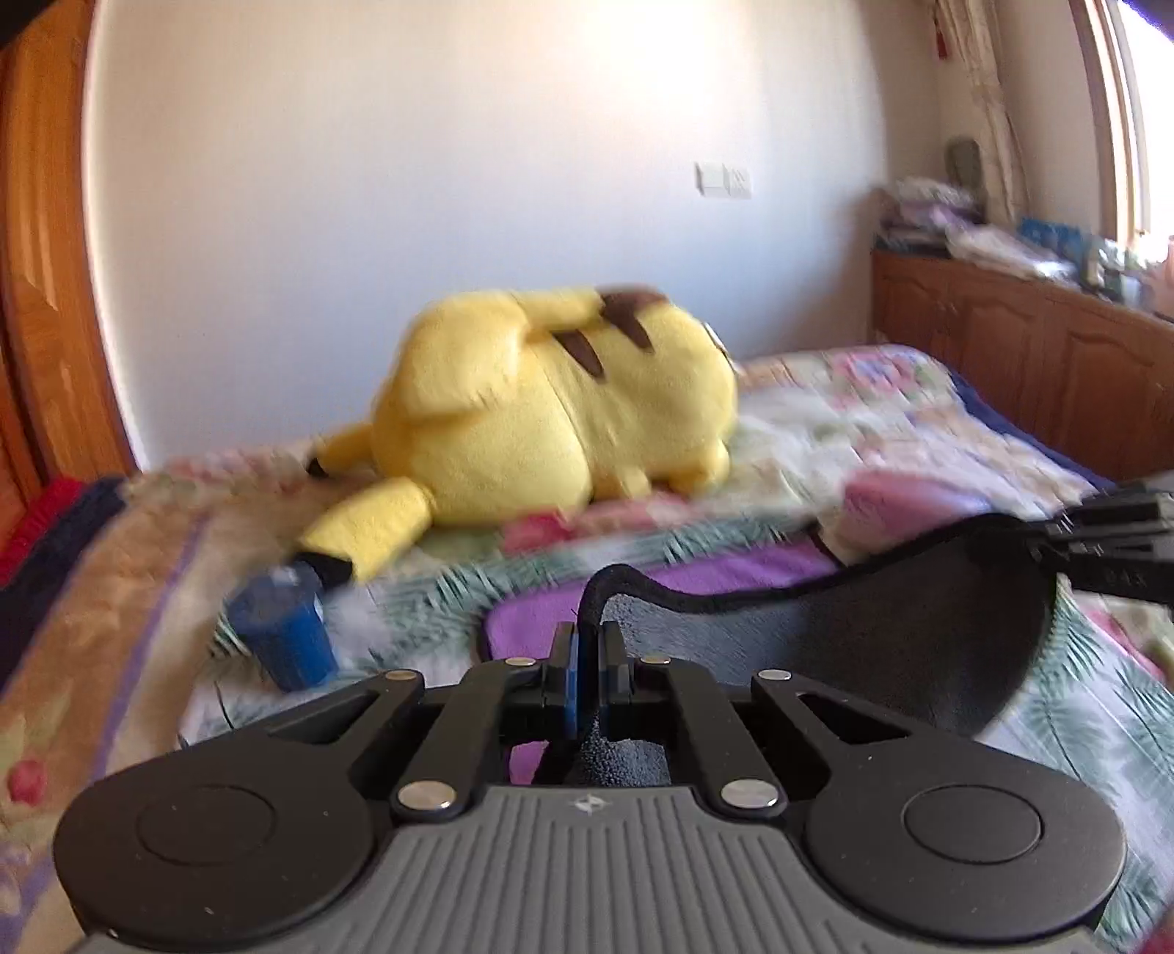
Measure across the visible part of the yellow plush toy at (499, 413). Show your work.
Physical size ≈ 22.0 cm
Edge pixels: (468, 294), (527, 514)
Apparent size = √((527 − 468)² + (514 − 294)²) = 228 px
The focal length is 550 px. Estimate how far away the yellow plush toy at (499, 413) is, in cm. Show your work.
Distance from the camera = focal length × physical size / apparent size = 550 × 22.0 / 228 = 53.1 cm
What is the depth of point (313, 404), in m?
1.419
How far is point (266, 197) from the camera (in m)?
1.104
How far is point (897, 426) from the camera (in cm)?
70.2
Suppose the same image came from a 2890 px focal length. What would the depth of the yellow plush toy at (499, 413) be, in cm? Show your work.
Distance from the camera = focal length × physical size / apparent size = 2890 × 22.0 / 228 = 278.9 cm
